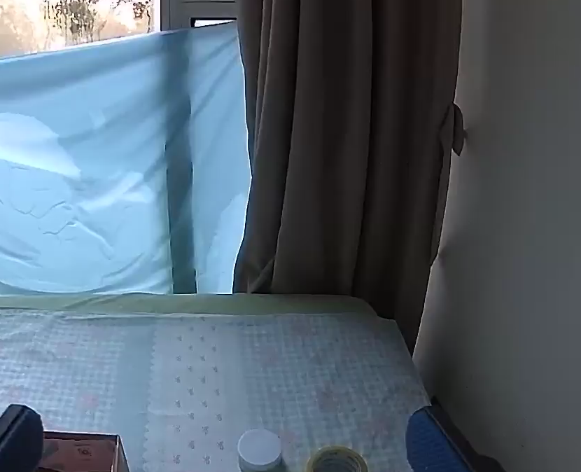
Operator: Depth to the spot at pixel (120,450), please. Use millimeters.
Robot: 519 millimeters.
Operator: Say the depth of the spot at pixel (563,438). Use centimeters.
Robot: I'd say 55 centimeters.
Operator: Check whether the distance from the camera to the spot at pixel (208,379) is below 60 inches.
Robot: Yes
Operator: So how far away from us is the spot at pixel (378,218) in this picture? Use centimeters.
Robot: Roughly 105 centimeters from the viewpoint.
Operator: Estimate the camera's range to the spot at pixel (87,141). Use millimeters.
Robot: The camera is 1053 millimeters from the spot at pixel (87,141).
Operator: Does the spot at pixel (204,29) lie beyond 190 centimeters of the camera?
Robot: No
